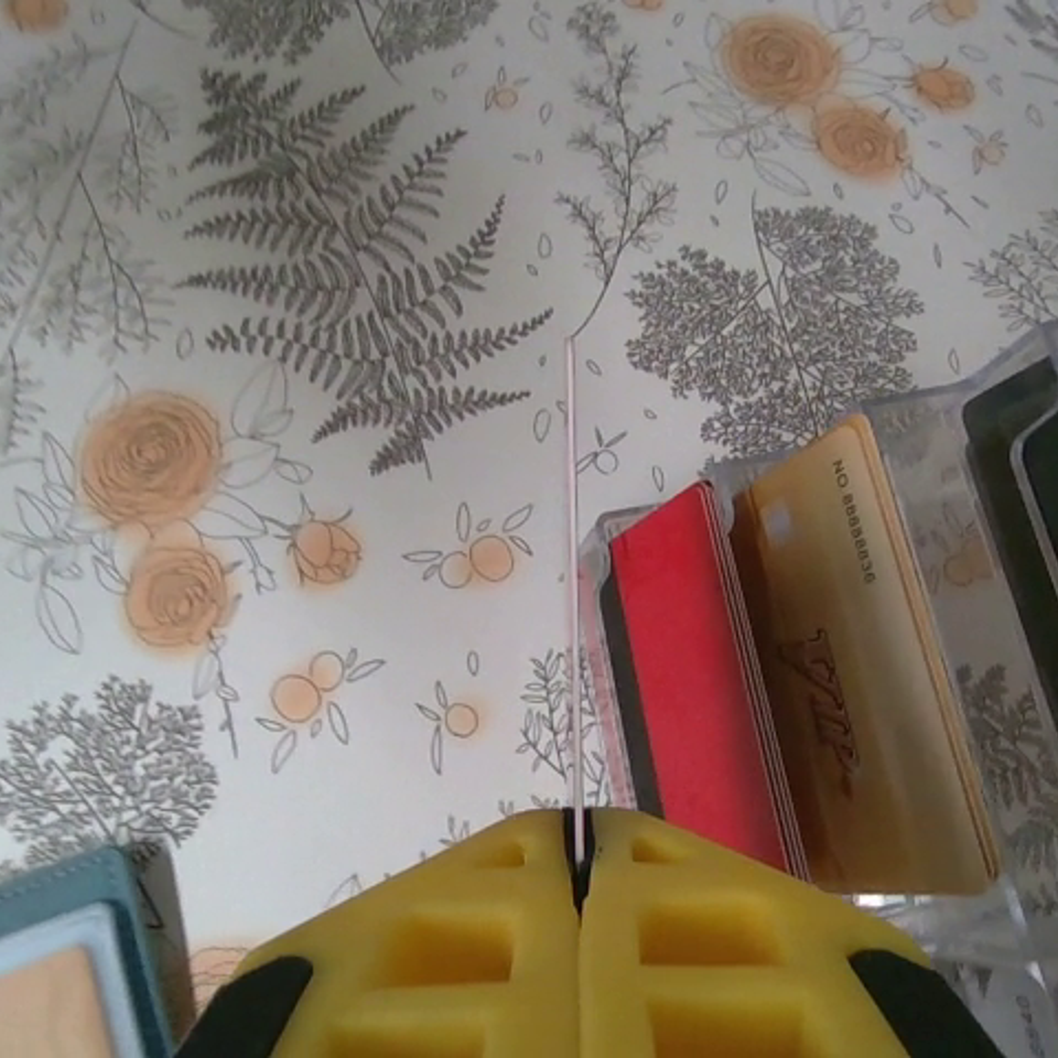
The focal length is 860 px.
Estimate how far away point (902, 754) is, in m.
0.153
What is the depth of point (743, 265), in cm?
26.2
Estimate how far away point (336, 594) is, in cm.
22.6
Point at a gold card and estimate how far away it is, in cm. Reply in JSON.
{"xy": [884, 792], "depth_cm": 15.7}
